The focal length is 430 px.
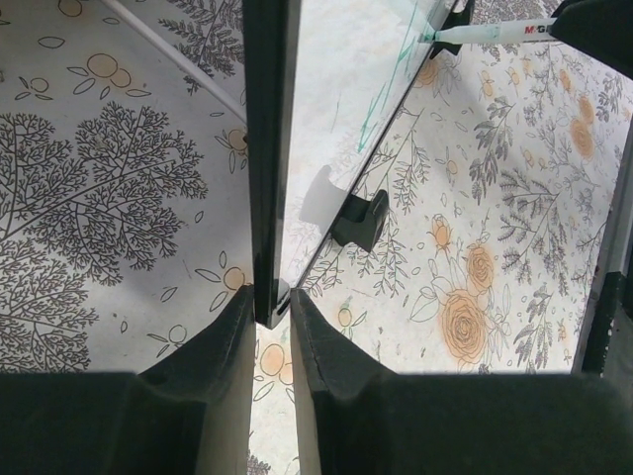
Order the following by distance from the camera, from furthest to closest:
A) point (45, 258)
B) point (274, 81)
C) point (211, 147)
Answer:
1. point (211, 147)
2. point (45, 258)
3. point (274, 81)

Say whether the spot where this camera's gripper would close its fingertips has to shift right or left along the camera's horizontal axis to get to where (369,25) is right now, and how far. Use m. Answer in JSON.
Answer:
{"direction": "right", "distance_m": 0.026}

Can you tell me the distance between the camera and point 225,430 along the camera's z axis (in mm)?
60

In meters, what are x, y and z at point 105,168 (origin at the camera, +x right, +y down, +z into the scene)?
(-0.076, -0.025, 0.147)

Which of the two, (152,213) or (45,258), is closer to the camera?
(45,258)

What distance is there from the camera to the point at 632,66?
0.19 metres

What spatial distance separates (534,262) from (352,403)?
307 millimetres

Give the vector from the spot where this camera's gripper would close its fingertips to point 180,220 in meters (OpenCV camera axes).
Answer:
(-0.038, -0.027, 0.012)

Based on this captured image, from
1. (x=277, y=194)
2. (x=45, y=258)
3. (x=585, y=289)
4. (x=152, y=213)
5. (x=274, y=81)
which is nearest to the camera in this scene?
(x=274, y=81)

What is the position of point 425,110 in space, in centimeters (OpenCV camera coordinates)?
(6.7, -7.9, 27.0)

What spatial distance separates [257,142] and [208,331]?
51 mm

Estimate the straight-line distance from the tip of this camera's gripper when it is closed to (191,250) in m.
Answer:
0.04

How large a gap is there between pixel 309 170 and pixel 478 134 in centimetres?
23.9

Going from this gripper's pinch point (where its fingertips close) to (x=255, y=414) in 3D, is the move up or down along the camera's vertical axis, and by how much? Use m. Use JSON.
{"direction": "down", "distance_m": 0.048}

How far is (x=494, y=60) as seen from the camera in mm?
337

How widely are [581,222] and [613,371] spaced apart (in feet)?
0.39

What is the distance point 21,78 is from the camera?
136mm

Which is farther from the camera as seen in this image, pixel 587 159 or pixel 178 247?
pixel 587 159

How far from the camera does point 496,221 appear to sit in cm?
29.2

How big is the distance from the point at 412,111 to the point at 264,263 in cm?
19.4

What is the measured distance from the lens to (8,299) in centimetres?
12.1

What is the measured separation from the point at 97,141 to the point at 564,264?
330mm

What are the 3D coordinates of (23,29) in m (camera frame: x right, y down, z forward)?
(-0.102, -0.073, 0.139)

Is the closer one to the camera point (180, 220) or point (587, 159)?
point (180, 220)

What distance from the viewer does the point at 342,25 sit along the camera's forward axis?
0.252 feet

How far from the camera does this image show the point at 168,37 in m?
0.17

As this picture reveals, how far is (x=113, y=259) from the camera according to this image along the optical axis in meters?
0.14
